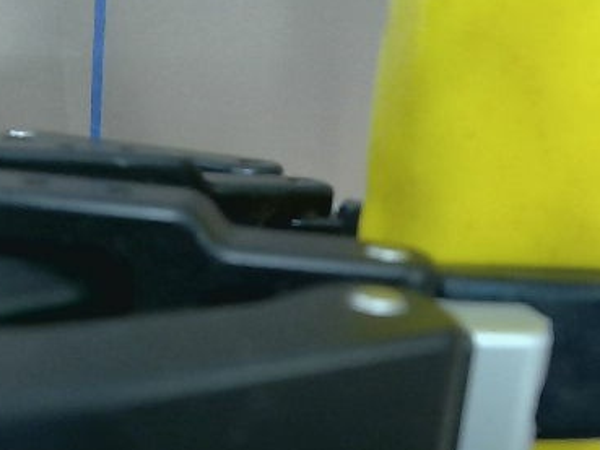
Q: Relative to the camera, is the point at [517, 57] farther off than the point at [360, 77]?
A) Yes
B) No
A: B)
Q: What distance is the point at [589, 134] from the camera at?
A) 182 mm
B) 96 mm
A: B)
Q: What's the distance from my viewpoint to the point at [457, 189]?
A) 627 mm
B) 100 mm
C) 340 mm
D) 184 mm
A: B)
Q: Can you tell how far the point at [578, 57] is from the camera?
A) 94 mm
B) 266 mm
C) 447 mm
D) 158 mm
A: A)
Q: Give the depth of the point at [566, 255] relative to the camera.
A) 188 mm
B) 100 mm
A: B)
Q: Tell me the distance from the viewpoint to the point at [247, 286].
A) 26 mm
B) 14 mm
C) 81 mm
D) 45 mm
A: C)
